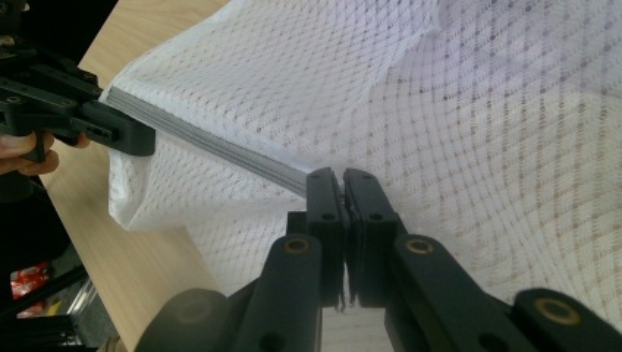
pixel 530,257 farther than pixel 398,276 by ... 0.055 m
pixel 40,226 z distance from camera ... 1.100 m
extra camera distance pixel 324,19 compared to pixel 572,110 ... 0.079 m
